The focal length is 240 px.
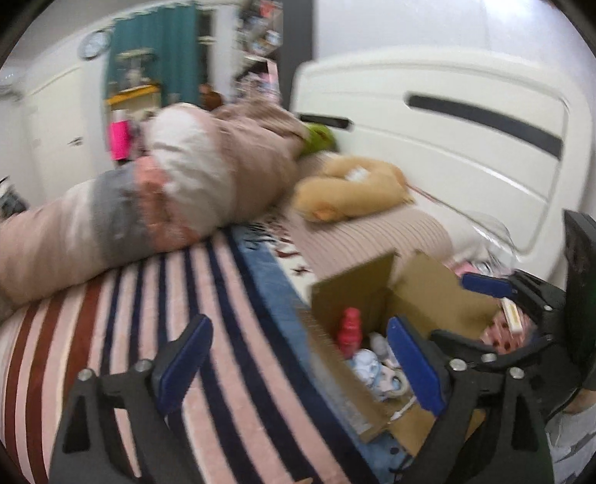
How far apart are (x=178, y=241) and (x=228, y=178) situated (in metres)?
0.22

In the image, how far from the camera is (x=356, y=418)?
21.2cm

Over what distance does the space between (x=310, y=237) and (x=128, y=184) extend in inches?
19.29

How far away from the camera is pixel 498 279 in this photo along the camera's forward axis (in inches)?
6.58

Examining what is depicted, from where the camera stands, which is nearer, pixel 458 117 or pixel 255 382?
pixel 255 382

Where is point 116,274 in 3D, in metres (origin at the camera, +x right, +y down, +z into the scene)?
(-0.501, 0.084, 0.504)

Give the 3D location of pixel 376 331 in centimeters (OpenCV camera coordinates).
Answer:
(13.1, 14.9, 35.9)

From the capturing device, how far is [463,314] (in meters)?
0.23

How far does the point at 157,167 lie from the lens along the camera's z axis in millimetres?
506

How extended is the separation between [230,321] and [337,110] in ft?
3.27

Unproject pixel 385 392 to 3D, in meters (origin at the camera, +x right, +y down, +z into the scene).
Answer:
(0.112, 0.190, 0.241)

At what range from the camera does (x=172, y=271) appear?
0.53 m

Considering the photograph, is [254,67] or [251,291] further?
[254,67]

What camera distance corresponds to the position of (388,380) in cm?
24.9

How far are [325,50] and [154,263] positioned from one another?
1.48 m

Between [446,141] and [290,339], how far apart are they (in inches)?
26.41

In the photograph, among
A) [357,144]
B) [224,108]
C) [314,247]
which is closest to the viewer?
[314,247]

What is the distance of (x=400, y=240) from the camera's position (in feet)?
1.43

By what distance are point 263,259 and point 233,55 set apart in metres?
2.89

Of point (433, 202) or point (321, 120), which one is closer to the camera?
point (433, 202)

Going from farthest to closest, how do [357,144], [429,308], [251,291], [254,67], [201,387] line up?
[254,67] > [357,144] > [251,291] > [201,387] > [429,308]

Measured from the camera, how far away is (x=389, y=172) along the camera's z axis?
623 mm

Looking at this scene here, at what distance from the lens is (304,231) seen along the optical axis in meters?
0.60
